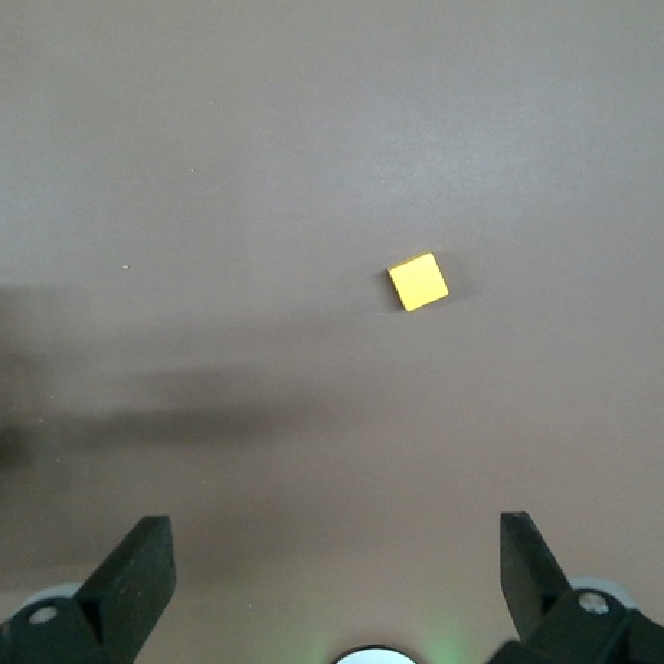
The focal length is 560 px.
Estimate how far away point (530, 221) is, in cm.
64.5
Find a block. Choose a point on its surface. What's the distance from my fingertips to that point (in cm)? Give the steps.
Where the fingertips would meet: pixel (337, 523), depth ≈ 16.4 cm
Block: pixel (419, 283), depth ≈ 61.6 cm
Ahead = object depth - fingertip depth = 61.6 - 16.4 = 45.2 cm
Right of the fingertips ≈ 6.2 cm
Down from the fingertips ≈ -10.1 cm
Distance = sqrt(ahead^2 + right^2 + down^2) = sqrt(45.2^2 + 6.2^2 + (-10.1)^2) = 46.7 cm
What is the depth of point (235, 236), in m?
0.644
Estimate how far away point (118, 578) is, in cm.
11.9
